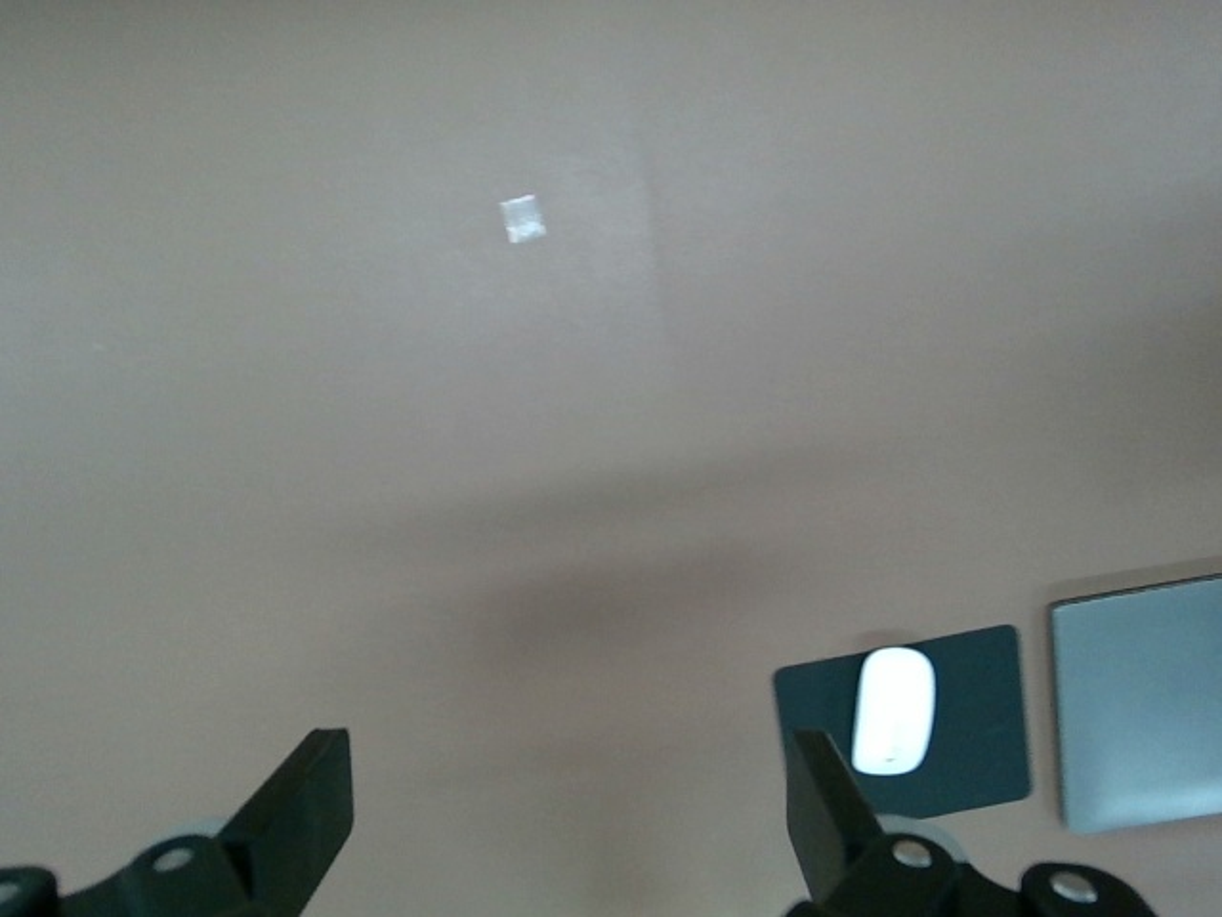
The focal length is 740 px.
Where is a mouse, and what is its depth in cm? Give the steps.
Pixel: (892, 707)
Endpoints: (855, 707), (933, 716)
Size in pixels = sqrt((933 - 855)^2 + (716 - 707)^2) = 79 px
Physical size ≈ 6.4 cm
Distance from the camera = focal length * physical size / size in pixels = 740 * 6.4 / 79 = 59.9 cm
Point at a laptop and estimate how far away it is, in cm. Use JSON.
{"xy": [1144, 696], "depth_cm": 61.3}
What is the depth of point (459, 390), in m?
0.56
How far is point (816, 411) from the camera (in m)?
0.57
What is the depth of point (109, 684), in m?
0.59
